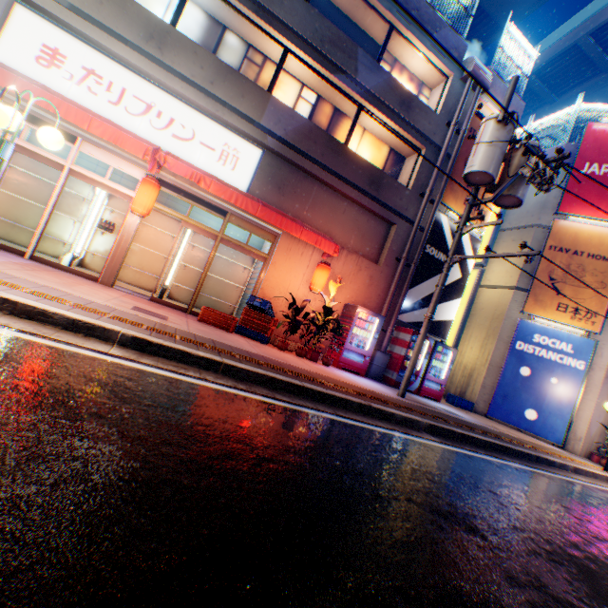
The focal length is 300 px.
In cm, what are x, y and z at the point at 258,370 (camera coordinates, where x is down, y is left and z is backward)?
(103, 70, -470)

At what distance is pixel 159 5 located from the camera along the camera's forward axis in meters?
8.47

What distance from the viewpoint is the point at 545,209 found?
1357cm

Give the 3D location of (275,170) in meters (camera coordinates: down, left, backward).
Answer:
(-4.09, 0.89, -9.31)

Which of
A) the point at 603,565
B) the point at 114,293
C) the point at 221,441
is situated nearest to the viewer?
the point at 221,441

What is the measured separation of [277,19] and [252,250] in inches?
259

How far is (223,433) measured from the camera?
2658 mm

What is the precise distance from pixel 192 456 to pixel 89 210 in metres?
9.54

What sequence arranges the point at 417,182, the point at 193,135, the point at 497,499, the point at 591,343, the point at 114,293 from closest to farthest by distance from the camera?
1. the point at 497,499
2. the point at 114,293
3. the point at 193,135
4. the point at 417,182
5. the point at 591,343

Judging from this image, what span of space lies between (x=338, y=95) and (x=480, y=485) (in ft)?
36.7

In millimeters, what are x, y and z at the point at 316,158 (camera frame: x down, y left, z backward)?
(-4550, -400, -9484)

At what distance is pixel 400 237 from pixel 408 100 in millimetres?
4681

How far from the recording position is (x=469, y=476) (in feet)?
13.9

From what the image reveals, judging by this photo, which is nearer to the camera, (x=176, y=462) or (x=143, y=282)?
(x=176, y=462)

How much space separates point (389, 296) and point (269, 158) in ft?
19.5

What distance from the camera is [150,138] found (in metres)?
7.97

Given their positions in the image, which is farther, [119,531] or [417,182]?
[417,182]

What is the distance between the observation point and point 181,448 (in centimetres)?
218

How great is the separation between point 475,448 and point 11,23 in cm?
1367

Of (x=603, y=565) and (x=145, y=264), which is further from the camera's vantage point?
(x=145, y=264)

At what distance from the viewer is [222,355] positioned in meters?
4.79

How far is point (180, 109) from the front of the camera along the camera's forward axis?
8.16 metres

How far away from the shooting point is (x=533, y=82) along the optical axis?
2333cm
